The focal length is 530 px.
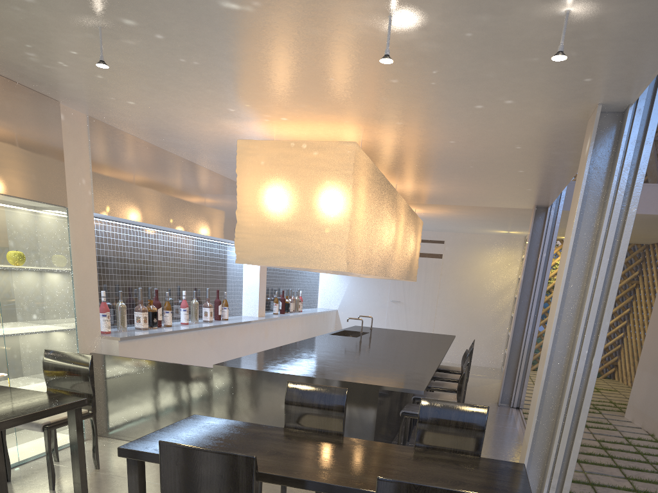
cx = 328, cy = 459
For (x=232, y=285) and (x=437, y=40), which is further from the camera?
(x=232, y=285)

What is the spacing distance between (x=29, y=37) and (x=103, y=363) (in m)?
1.10

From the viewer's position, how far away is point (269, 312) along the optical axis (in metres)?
4.32

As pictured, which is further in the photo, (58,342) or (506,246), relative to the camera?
(506,246)

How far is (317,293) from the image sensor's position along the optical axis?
550cm

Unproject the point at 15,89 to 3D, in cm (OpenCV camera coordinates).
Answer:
(-98, -116, 165)

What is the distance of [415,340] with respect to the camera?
140 inches

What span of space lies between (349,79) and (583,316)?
943 mm

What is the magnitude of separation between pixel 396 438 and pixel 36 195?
1.75 m

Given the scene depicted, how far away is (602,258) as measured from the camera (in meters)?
1.55

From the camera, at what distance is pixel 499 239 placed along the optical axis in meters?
4.96

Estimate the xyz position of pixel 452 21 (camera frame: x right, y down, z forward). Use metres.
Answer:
(0.25, -0.88, 1.06)

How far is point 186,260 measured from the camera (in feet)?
9.85

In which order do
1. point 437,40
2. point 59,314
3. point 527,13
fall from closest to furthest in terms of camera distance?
1. point 527,13
2. point 437,40
3. point 59,314

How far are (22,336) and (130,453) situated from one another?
0.96 m

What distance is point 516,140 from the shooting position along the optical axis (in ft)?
6.06

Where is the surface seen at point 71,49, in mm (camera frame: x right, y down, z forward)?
(-662, -1053, 1357)

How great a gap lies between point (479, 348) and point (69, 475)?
172 inches

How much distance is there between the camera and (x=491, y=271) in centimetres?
506

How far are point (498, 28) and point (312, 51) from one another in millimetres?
433

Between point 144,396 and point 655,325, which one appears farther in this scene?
point 655,325

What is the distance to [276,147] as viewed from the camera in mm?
1861

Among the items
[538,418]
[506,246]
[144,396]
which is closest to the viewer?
[538,418]
